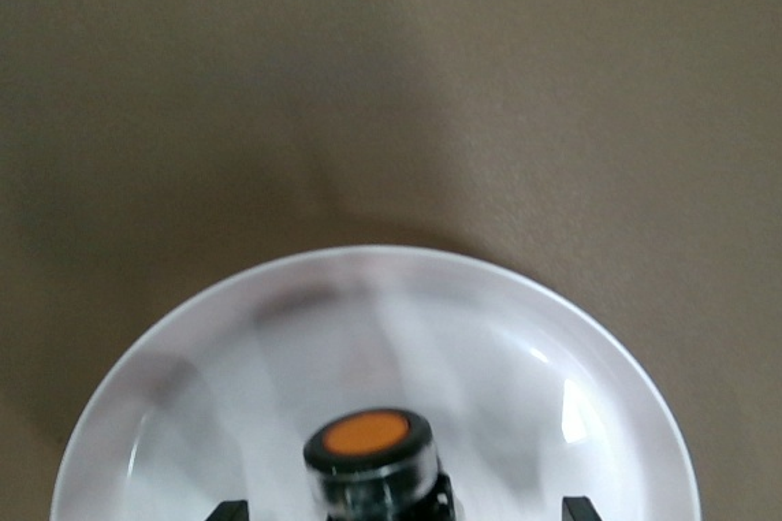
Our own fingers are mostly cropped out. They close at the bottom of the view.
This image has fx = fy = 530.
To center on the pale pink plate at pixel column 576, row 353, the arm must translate right.
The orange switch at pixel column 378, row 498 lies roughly 39 mm from the fingertips.
